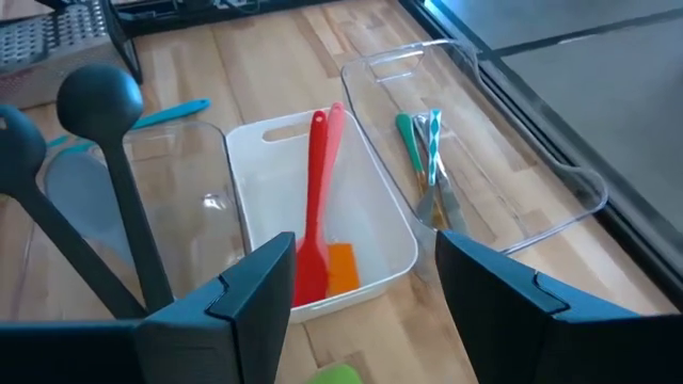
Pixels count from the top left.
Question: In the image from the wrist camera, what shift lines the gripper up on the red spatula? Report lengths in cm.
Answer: You'd go 3.4 centimeters left and 13.0 centimeters down.

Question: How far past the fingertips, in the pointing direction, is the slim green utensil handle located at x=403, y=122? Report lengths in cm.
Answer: Around 38.4 centimeters to go.

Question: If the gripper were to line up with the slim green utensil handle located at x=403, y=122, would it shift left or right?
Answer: Right, I think.

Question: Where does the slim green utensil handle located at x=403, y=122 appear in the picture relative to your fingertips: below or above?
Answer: The slim green utensil handle located at x=403, y=122 appears above the fingertips in the picture.

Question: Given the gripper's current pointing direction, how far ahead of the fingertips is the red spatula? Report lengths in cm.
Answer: Still 20.3 centimeters.

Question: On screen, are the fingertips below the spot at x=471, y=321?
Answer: No.

